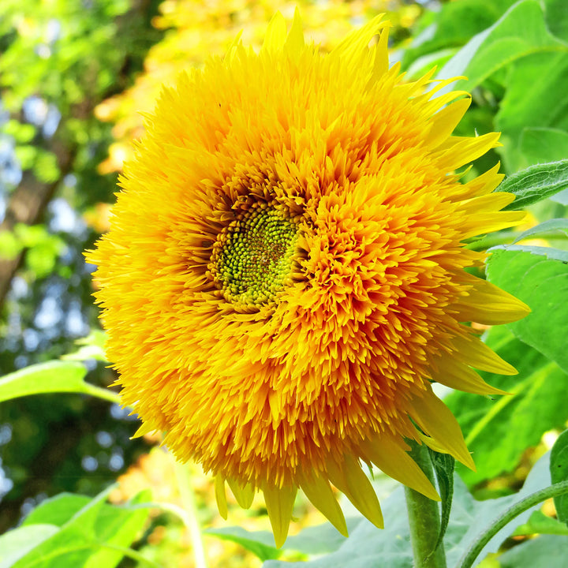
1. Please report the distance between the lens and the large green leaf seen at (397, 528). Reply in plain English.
The large green leaf seen at (397, 528) sits about 40.9 centimetres away.
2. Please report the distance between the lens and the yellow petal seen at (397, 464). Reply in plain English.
The yellow petal seen at (397, 464) sits about 31.2 centimetres away.
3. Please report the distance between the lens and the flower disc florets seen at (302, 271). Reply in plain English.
The flower disc florets seen at (302, 271) sits about 31.6 centimetres away.
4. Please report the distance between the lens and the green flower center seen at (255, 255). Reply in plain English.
The green flower center seen at (255, 255) sits about 33.6 centimetres away.
